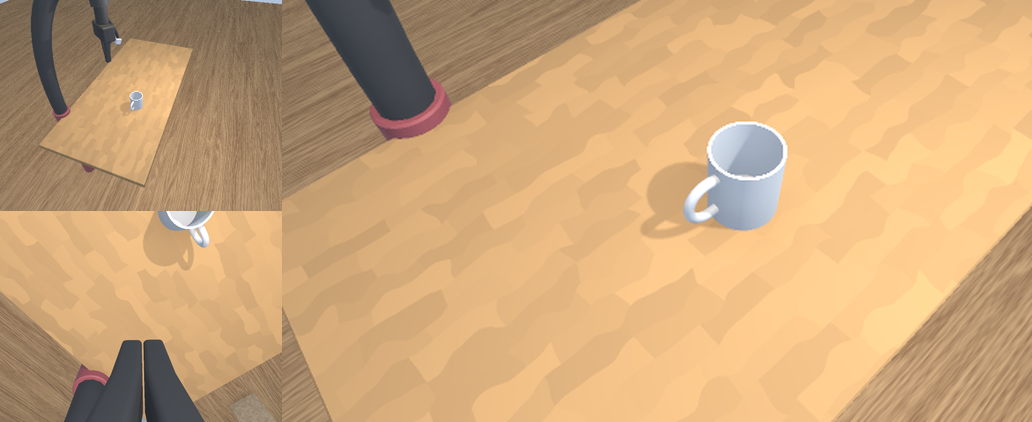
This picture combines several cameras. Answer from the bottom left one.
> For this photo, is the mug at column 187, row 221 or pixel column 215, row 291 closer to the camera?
It's the mug at column 187, row 221.
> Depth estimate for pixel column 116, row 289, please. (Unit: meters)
Maybe 0.365 meters.
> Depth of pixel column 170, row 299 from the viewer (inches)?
Its depth is about 14.9 inches.
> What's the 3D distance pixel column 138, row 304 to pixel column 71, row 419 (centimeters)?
It comes to 24.4 centimeters.
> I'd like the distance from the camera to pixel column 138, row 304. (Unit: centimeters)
Maybe 37.9 centimeters.
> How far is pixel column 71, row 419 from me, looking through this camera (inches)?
13.0 inches or so.
